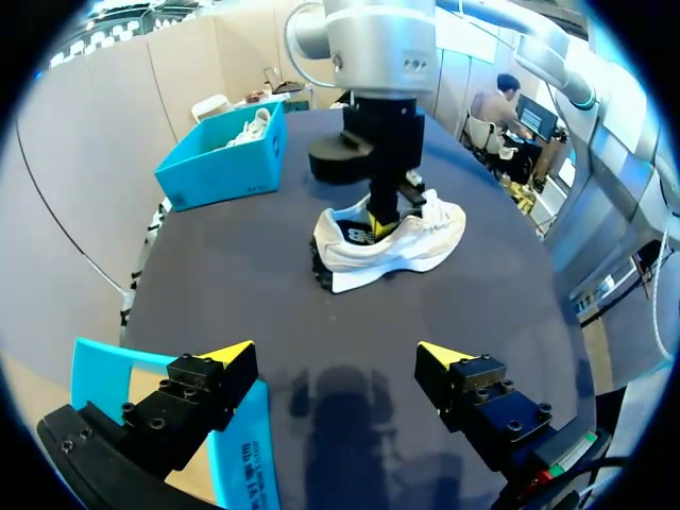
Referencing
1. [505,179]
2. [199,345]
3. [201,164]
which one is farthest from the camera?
[505,179]

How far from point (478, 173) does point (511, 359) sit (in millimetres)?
537

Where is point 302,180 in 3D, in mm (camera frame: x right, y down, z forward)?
(-87, -197, 523)

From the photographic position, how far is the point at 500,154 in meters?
1.509

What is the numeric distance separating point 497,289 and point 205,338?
509 millimetres

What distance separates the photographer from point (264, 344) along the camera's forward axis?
29.8 cm

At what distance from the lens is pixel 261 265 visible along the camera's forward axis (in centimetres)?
38.1

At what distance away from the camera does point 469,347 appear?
28.0 cm

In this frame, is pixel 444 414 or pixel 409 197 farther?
pixel 409 197

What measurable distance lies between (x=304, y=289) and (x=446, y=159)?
1.902ft

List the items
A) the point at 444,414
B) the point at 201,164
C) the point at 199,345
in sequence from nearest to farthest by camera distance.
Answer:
the point at 444,414, the point at 199,345, the point at 201,164

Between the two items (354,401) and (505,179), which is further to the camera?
(505,179)

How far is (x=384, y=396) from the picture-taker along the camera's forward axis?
252mm

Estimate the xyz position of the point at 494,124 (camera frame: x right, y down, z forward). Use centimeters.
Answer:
(135.4, -117.1, 131.8)

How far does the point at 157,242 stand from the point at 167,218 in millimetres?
89

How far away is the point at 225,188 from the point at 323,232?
334mm

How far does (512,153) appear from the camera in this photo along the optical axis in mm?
1474

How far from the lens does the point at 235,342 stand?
29.8 cm

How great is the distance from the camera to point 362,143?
192 mm

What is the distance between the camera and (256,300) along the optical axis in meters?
0.341

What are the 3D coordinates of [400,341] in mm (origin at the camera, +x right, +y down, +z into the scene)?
(88, 115, 296)

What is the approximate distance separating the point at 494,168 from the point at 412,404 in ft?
8.307

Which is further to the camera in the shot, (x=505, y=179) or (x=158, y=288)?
(x=505, y=179)
